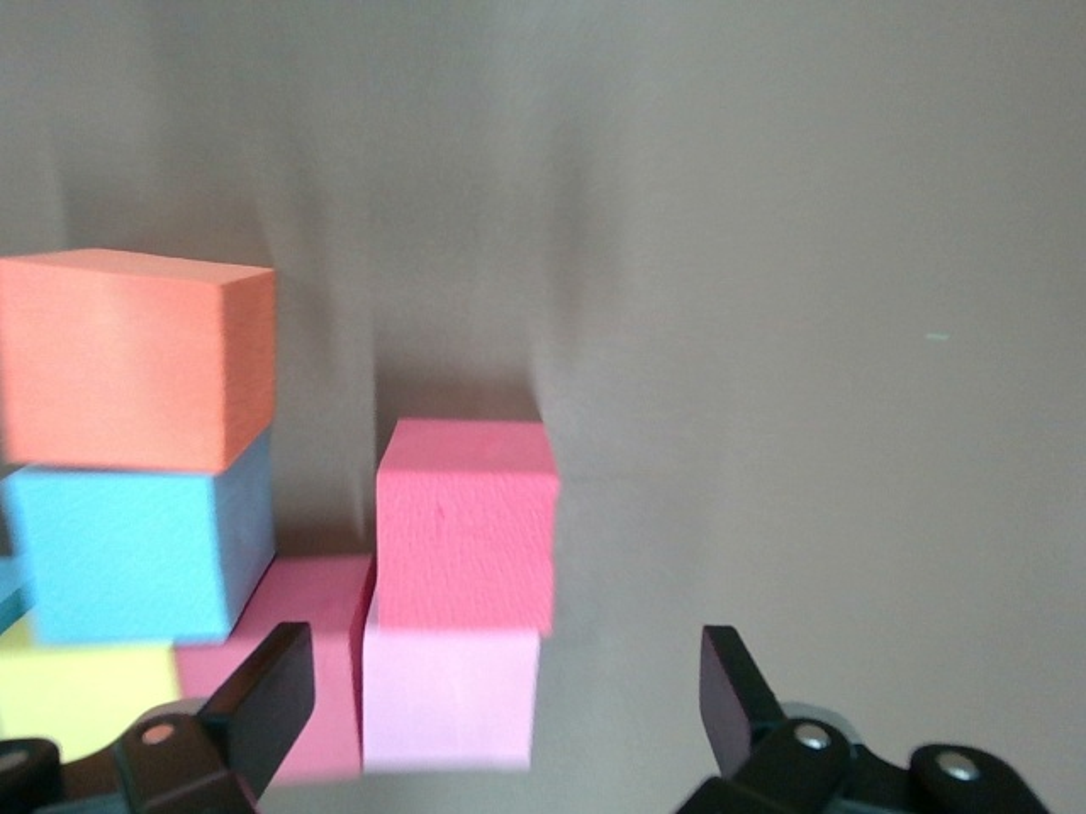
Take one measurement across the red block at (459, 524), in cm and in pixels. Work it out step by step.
True size ~ 5.5 cm
Opposite edges: (377, 522), (552, 528)
Size in pixels = sqrt((552 - 377)**2 + (528 - 522)**2) = 175 px
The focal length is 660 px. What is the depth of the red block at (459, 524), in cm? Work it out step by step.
Distance = focal length * true size / size in pixels = 660 * 5.5 / 175 = 20.7 cm
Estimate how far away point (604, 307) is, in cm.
26.2
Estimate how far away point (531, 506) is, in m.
0.209
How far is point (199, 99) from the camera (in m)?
0.227
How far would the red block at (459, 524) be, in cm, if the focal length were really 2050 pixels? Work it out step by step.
Distance = focal length * true size / size in pixels = 2050 * 5.5 / 175 = 64.4 cm
